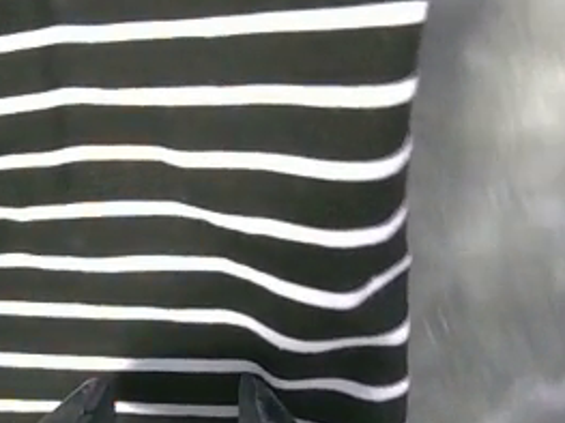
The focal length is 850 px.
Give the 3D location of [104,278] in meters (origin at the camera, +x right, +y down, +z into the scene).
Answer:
(-0.030, 0.011, 0.141)

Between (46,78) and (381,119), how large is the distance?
0.052 meters

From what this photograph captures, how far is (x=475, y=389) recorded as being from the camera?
13.8 cm

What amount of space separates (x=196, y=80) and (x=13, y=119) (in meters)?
0.033

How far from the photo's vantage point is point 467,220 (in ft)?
0.432

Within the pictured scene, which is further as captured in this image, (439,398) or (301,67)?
(439,398)

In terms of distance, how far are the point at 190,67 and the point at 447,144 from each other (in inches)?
1.56

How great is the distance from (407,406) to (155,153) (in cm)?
5.9

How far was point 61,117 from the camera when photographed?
13.3cm

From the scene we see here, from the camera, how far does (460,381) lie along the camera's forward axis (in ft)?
0.453

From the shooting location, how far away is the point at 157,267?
0.137 metres

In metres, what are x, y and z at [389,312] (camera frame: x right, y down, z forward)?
(0.016, 0.016, 0.129)

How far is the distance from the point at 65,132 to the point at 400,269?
0.057 meters

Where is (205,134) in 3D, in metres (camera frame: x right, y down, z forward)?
(-0.012, -0.011, 0.127)

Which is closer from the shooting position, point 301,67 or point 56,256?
point 301,67

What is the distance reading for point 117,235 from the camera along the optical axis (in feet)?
0.452

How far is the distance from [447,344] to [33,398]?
0.076 m

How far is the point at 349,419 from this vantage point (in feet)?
0.448

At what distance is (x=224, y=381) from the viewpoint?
0.464ft

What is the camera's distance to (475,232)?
0.132 metres
